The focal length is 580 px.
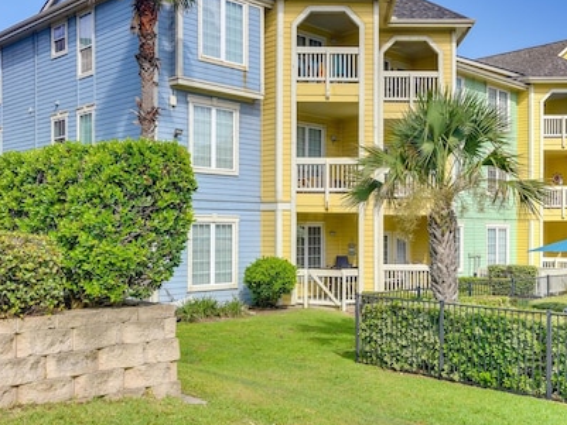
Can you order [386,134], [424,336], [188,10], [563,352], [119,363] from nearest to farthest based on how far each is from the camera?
[119,363] → [563,352] → [424,336] → [188,10] → [386,134]

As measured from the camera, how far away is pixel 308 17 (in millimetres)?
19185

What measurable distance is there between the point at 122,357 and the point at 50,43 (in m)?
16.8

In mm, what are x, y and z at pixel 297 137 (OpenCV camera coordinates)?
(517, -2605, 20073)

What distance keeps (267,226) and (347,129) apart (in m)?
5.16

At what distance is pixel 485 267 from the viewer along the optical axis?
80.0 feet

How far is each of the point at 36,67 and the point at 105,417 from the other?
723 inches

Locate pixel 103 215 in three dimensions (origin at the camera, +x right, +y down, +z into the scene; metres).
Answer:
(-2.05, 0.03, 6.87)

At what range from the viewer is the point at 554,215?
978 inches

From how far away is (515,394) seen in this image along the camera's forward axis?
338 inches

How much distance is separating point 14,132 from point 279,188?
10864 mm

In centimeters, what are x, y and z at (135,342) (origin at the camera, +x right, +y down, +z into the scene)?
(-169, 149, 681)

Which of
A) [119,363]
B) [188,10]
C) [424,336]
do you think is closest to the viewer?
[119,363]

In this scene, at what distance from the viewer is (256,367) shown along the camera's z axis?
32.8ft

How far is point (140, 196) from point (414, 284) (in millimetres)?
12846

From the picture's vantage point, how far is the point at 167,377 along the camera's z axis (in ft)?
22.9

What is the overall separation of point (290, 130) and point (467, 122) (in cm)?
829

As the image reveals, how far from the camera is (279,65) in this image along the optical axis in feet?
59.3

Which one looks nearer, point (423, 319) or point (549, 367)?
point (549, 367)

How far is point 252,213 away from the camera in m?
18.5

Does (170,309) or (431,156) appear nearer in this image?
(170,309)

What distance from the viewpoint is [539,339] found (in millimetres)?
8509

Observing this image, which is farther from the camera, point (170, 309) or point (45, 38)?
point (45, 38)
